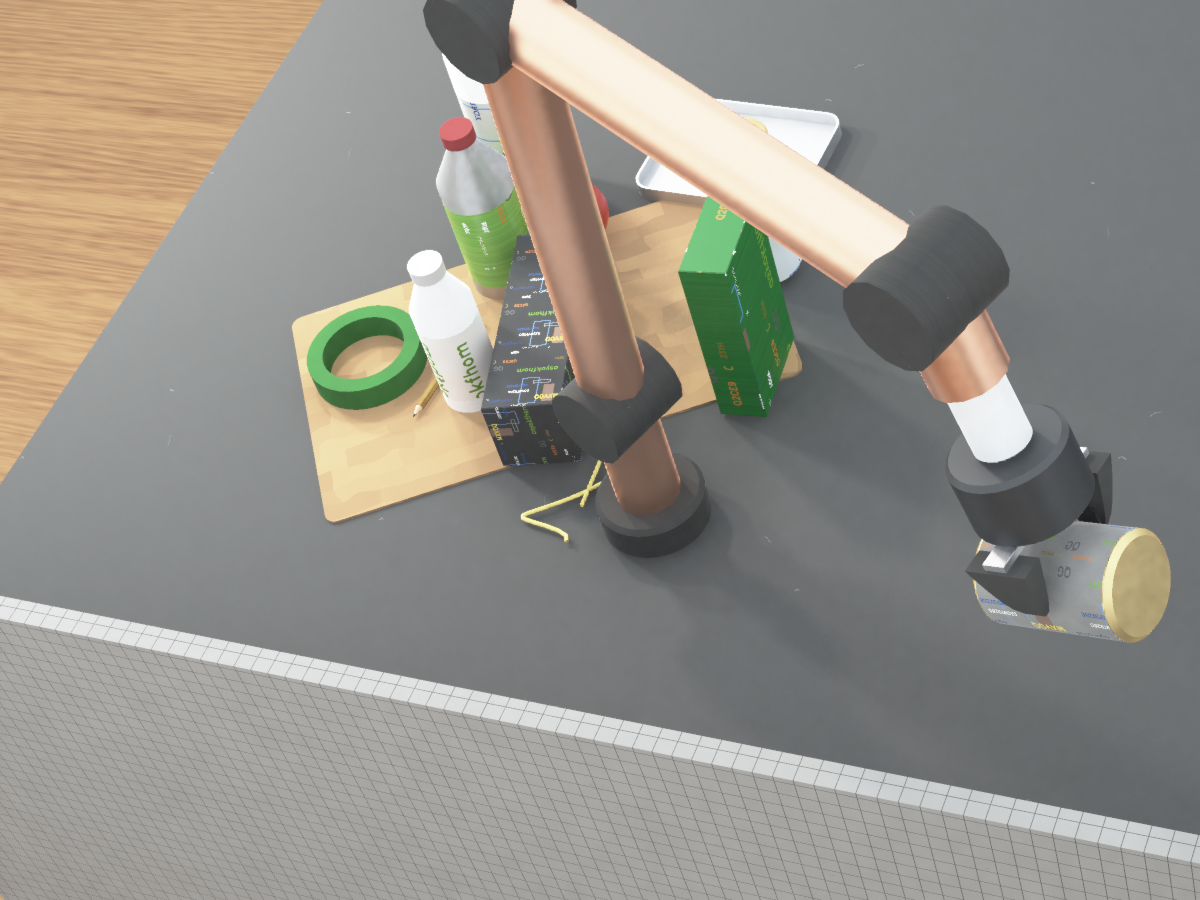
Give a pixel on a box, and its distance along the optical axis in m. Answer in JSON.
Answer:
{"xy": [736, 310], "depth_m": 2.066}

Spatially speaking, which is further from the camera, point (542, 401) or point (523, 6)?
point (542, 401)

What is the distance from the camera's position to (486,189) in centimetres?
224.2

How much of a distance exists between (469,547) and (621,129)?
0.587 metres

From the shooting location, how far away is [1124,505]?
6.594 ft

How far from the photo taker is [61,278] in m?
3.607

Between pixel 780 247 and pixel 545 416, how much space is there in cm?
26.6

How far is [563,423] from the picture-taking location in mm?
2021

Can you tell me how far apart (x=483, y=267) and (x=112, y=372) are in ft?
1.224

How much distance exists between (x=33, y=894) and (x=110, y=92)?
1.763 meters

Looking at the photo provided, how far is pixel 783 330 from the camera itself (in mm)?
2183

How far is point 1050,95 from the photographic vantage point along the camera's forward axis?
2344 millimetres

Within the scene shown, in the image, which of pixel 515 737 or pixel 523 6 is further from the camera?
pixel 515 737

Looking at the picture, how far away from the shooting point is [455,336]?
2.179 m

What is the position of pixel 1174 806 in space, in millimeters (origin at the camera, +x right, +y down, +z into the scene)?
(406, 252, 1820)

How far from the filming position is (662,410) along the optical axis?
2.005m

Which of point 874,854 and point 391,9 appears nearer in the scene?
point 874,854

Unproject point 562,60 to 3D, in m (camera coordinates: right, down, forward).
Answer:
(-0.024, -0.251, 1.660)
